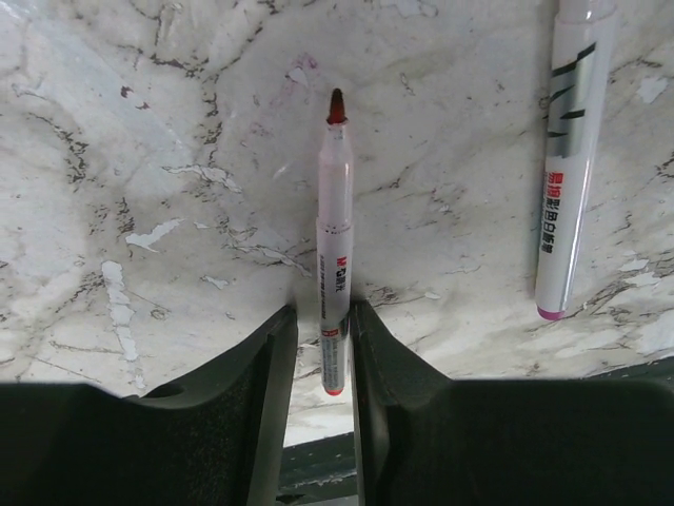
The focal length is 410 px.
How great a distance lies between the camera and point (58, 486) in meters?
0.029

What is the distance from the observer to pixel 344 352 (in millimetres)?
158

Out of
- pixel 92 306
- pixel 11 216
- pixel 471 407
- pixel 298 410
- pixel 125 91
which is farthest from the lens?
pixel 298 410

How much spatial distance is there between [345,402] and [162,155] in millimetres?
156

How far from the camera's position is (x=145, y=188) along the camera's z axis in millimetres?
105

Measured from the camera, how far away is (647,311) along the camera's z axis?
0.516 feet

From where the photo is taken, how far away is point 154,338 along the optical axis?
0.159 metres

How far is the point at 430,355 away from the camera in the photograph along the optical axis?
17.7 cm

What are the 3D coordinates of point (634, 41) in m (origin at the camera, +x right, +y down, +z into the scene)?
(0.059, -0.043, 0.082)

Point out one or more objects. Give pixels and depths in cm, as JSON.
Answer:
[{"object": "red-tipped pen", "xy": [334, 244], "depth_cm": 11.4}, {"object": "purple-ended pen", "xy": [569, 179], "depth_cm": 9.6}]

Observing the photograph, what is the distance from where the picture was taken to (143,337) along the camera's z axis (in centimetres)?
15.8

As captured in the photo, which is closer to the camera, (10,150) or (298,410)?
(10,150)

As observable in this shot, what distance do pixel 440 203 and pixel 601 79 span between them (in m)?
0.045

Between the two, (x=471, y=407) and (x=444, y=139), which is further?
(x=444, y=139)

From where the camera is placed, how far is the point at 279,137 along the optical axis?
0.313ft

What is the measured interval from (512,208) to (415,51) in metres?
0.054

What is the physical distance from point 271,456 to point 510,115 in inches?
3.63

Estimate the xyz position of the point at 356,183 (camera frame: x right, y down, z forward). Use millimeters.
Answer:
(4, -19, 106)
